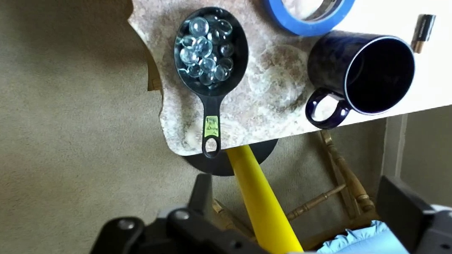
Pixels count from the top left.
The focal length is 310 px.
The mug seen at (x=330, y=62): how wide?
About 0.081 m
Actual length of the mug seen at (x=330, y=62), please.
About 0.116 m
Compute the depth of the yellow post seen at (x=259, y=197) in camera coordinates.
About 0.601 m
